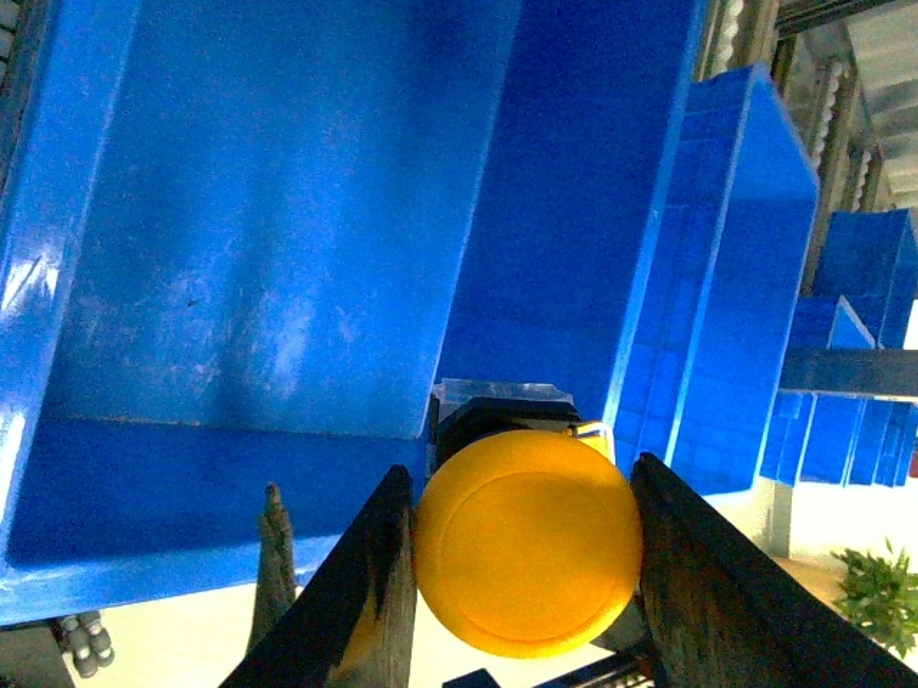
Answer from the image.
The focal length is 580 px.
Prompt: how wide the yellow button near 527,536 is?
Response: I'd put it at 1.4 in.

